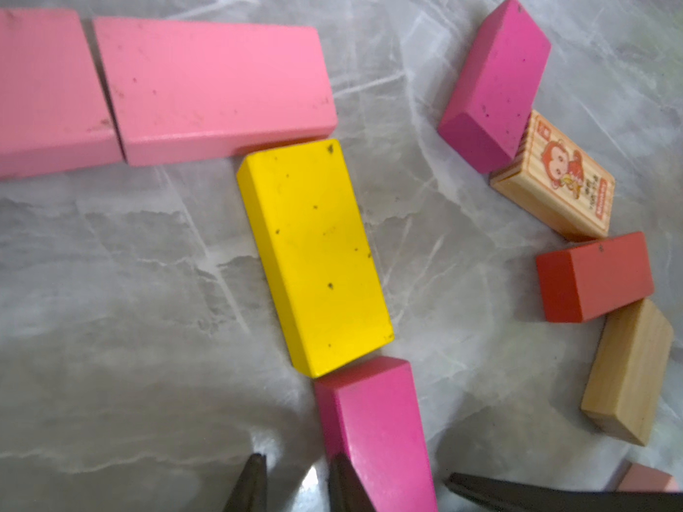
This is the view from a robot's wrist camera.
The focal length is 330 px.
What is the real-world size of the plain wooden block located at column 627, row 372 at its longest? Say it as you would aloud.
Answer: sixty-four millimetres
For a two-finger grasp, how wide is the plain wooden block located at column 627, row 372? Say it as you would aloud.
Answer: thirty-three millimetres
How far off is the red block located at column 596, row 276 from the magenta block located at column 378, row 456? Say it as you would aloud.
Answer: one hundred twenty-seven millimetres
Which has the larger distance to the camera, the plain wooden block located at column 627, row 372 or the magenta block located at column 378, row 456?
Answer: the plain wooden block
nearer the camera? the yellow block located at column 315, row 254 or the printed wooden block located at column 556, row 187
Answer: the yellow block
